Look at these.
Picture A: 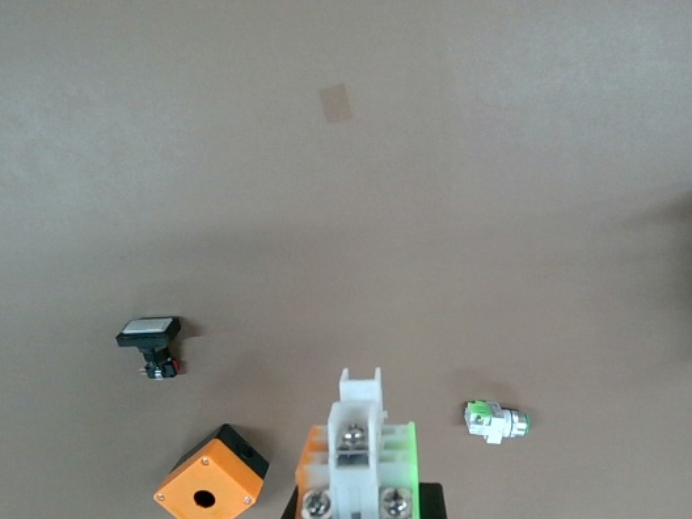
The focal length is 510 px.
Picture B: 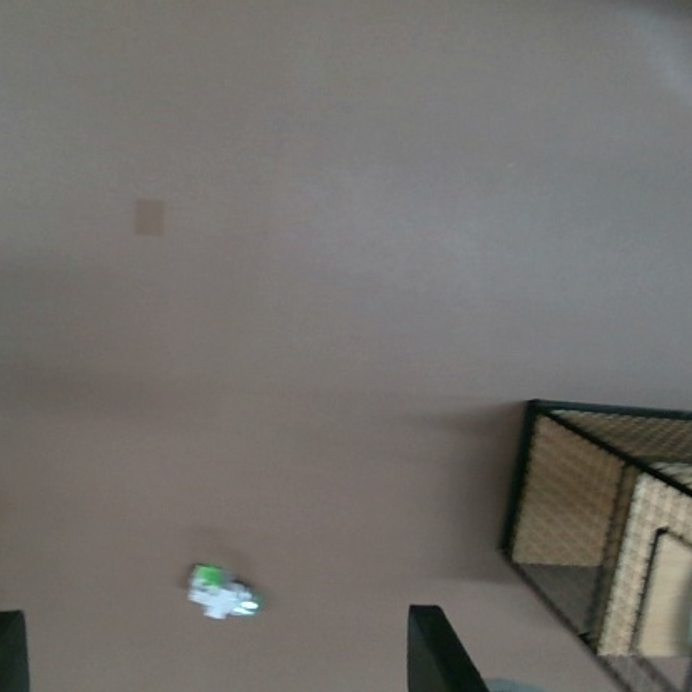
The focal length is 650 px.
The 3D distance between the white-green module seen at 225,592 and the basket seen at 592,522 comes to 31.9 cm.
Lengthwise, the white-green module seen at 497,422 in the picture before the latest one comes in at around 7.0 cm.
